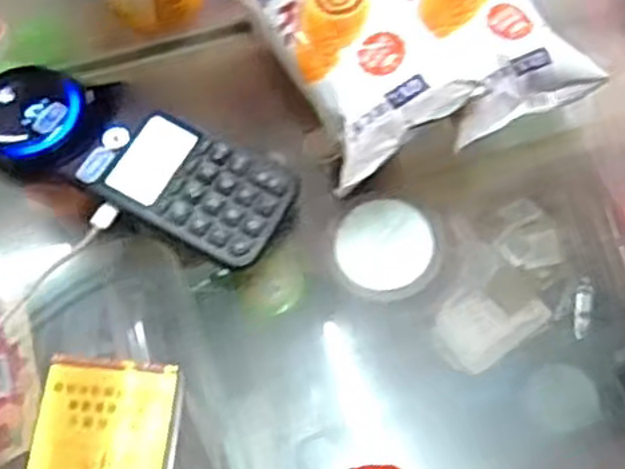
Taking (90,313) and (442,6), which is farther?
(90,313)

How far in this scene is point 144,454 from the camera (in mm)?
360

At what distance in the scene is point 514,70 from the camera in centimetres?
53.7

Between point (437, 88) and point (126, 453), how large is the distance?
0.897 ft

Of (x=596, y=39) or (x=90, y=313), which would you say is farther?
(x=596, y=39)

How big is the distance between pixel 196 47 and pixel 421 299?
29.0cm

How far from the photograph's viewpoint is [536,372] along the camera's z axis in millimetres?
862

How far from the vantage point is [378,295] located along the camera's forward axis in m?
0.55

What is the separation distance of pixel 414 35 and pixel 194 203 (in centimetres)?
16.8

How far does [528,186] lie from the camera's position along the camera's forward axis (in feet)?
2.73

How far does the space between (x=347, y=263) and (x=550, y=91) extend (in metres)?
0.17

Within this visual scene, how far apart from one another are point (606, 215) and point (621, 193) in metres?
0.03

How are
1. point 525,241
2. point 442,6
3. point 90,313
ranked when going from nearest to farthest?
point 442,6 < point 90,313 < point 525,241

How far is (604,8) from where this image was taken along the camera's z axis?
0.79 meters

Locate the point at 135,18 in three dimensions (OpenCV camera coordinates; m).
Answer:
(-0.120, -0.146, 0.590)

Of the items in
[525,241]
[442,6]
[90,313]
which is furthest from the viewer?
[525,241]

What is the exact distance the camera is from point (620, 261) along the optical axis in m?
0.78

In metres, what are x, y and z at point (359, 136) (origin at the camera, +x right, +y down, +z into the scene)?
(0.028, -0.057, 0.515)

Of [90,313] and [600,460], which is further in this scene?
[600,460]

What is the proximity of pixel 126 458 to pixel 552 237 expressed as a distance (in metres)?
0.51

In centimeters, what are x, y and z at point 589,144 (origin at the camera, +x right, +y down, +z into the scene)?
(25.5, -8.3, 81.7)

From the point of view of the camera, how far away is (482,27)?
0.54m

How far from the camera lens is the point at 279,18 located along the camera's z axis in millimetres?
557
